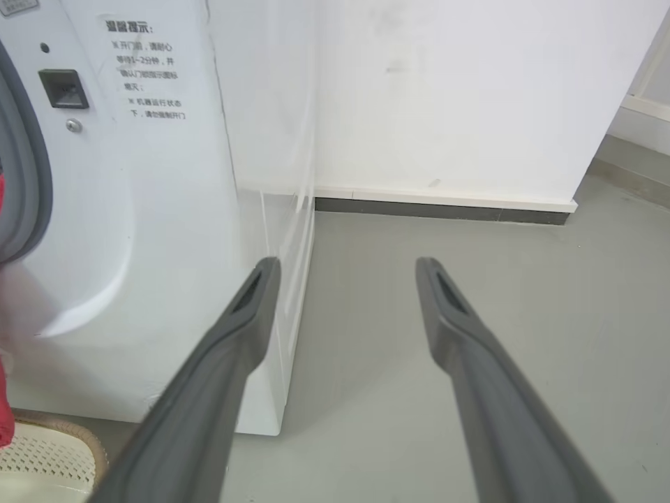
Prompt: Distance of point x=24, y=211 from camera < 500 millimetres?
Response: Yes.

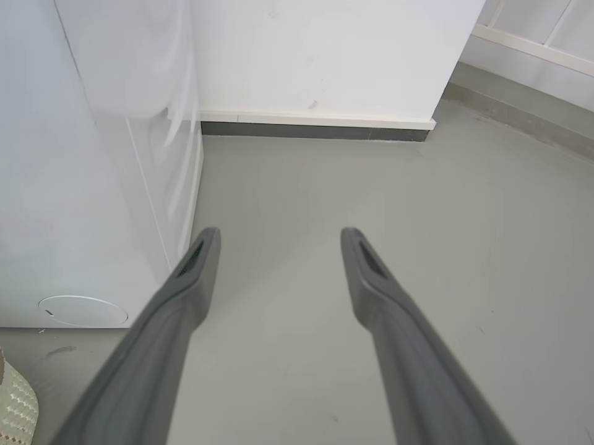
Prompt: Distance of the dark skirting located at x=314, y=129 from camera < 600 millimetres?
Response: No.

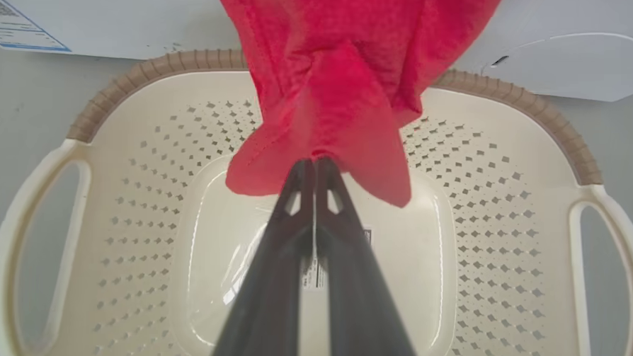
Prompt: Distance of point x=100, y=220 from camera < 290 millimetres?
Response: Yes.

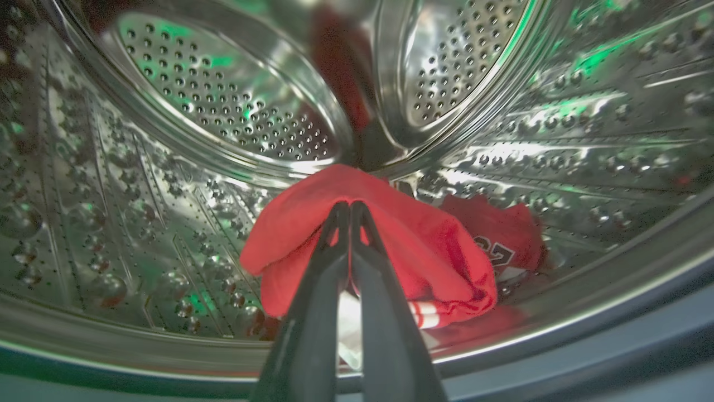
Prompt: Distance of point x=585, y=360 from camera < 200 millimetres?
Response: Yes.

